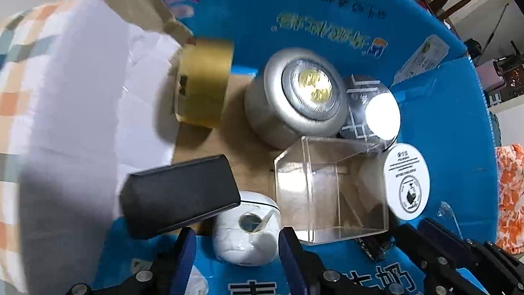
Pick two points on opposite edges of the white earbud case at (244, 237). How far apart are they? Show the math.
Physical size ≈ 4.9 cm
Opposite edges: (241, 266), (251, 191)
Size in pixels = sqrt((251 - 241)^2 + (266 - 191)^2) = 76 px
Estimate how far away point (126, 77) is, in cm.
12.6
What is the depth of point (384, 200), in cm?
14.4
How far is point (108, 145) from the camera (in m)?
0.120
